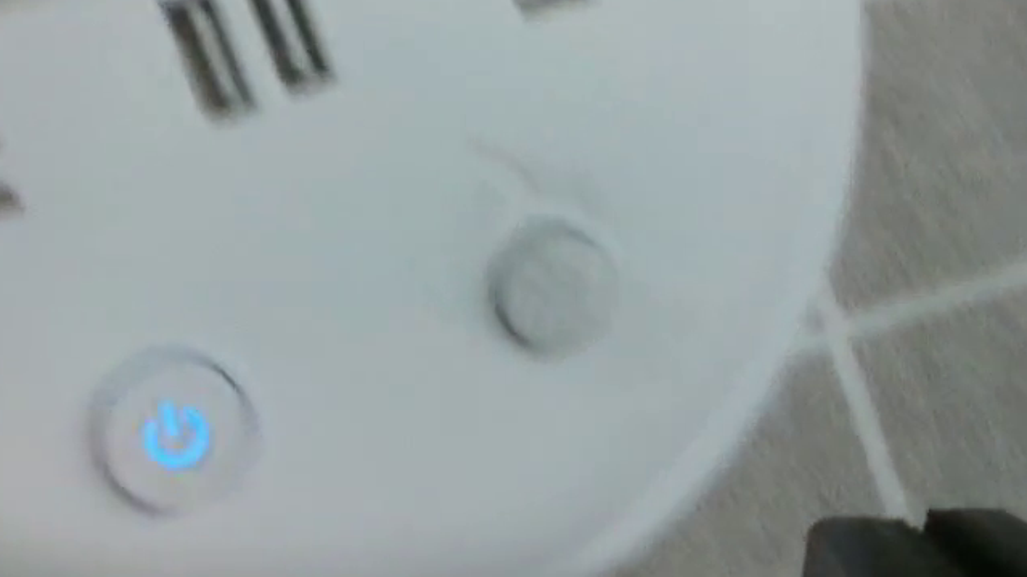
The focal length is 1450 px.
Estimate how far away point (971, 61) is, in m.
0.189
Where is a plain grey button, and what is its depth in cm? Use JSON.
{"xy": [550, 286], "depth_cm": 15.8}
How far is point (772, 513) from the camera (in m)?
0.190
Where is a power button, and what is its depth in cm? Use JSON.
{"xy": [174, 436], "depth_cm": 15.4}
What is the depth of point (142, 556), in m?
0.155
